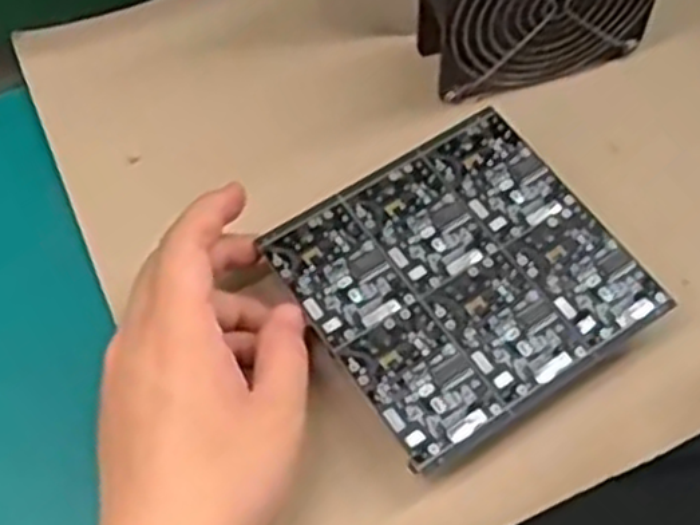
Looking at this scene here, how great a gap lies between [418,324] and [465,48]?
0.151 meters

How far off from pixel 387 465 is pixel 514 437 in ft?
0.187

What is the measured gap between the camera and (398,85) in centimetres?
53.9

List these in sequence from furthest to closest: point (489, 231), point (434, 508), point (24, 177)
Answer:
point (24, 177), point (489, 231), point (434, 508)

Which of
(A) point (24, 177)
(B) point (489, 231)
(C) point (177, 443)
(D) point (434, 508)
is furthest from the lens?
(A) point (24, 177)

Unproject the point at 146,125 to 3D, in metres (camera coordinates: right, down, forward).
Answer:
(-0.107, -0.072, 0.512)

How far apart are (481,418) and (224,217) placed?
141 mm

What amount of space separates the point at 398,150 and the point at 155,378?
0.225m

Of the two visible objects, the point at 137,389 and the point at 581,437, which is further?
the point at 581,437

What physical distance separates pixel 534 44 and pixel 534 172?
77 millimetres

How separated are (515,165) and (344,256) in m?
0.097

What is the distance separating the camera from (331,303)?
1.442 feet

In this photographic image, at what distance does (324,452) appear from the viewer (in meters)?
0.435

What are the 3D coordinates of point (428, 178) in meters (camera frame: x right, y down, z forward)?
(0.038, -0.041, 0.471)

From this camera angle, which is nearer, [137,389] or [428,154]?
[137,389]

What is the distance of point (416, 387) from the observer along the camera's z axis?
0.418 m

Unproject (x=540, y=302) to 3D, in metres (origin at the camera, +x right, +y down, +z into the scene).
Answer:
(0.086, 0.018, 0.436)

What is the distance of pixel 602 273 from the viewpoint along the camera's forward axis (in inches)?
17.36

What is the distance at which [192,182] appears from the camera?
0.518 m

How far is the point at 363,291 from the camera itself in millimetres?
441

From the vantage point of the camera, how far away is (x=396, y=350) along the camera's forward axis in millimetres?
428

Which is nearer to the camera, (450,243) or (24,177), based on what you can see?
(450,243)

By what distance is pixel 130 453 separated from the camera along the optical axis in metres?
0.372
